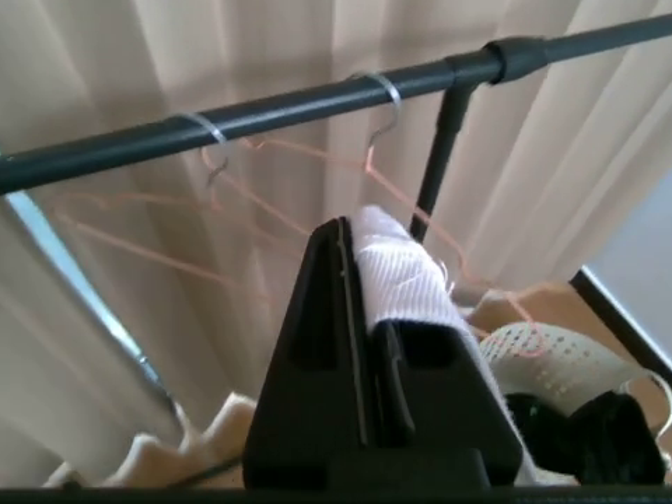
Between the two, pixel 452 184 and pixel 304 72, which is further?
pixel 452 184

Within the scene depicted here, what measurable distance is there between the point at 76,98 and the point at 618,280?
158.9 cm

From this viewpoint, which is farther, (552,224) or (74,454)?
(552,224)

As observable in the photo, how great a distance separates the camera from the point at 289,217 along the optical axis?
32.08 inches

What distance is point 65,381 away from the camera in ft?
2.940

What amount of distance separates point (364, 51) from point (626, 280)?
130.4 centimetres

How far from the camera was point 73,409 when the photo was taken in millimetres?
960

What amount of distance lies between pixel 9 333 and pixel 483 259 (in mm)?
1113

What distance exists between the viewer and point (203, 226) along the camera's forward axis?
0.678 meters

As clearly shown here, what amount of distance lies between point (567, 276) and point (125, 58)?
1.593 metres

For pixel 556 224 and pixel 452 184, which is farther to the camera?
pixel 556 224

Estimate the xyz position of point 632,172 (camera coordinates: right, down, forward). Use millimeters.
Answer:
(778, -209, 1229)

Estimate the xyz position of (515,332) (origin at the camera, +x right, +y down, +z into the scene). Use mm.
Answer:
(486, 218, 1261)

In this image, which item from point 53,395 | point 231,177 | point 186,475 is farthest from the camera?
point 186,475

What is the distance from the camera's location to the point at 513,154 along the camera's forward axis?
90.8cm

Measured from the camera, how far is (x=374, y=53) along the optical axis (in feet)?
1.968

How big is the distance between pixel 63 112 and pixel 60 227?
0.165 metres

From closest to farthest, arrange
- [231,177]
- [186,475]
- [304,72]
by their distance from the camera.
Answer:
[304,72] < [231,177] < [186,475]

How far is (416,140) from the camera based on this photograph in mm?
780

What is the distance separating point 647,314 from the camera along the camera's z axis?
144.5 centimetres

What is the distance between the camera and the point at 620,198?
1.316 metres

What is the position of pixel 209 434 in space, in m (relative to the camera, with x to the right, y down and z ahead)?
(-0.372, 0.534, 1.322)

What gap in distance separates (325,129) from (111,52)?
287 mm
